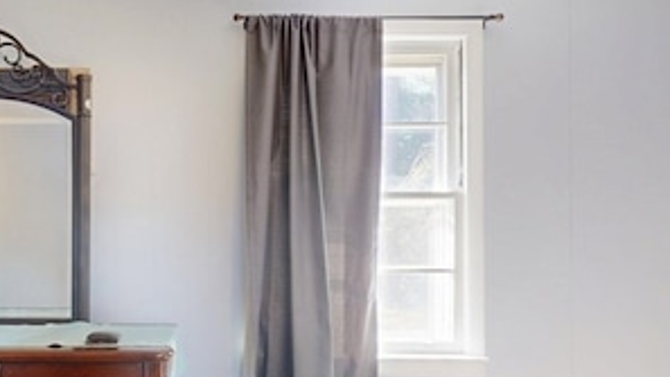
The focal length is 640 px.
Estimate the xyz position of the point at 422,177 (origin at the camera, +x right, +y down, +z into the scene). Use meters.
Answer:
(0.34, -0.04, 2.83)

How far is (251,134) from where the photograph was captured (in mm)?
2510

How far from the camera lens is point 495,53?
284 cm

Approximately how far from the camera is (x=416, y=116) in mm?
2844

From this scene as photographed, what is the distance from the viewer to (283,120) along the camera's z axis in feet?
8.31

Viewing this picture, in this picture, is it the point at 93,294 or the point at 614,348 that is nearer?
the point at 93,294

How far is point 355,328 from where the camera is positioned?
2515 millimetres

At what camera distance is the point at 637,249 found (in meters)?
2.90

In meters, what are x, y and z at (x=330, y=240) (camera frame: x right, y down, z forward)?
(-0.03, 0.21, 2.53)

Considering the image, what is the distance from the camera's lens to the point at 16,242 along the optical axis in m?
2.25

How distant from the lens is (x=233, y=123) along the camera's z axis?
8.44 ft

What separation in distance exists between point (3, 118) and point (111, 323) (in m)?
0.91

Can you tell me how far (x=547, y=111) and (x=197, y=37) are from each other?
1.44 meters

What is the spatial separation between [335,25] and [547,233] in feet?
3.92

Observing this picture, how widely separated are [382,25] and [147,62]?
3.07 feet

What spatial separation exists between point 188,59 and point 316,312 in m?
1.12

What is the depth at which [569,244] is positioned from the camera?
2.85 metres

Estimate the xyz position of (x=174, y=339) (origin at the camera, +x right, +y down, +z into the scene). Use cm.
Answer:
(-58, 55, 221)

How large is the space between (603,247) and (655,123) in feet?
1.77

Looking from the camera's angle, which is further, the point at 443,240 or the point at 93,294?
the point at 443,240
